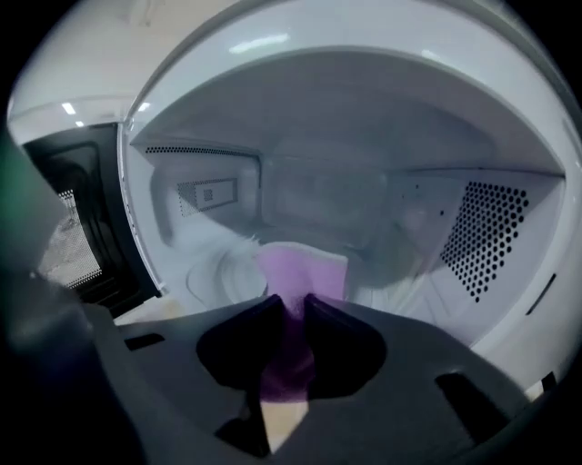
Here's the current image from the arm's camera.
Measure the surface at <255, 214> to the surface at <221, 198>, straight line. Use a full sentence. The estimated distance from the surface at <221, 198> to the surface at <255, 214> is 112 millimeters.
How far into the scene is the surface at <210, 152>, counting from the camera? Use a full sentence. The photo places the surface at <210, 152> at a depth of 191 millimeters.
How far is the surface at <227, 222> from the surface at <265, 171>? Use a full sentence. The Euclidean distance from the surface at <227, 222> to the surface at <265, 171> measures 161 millimeters.
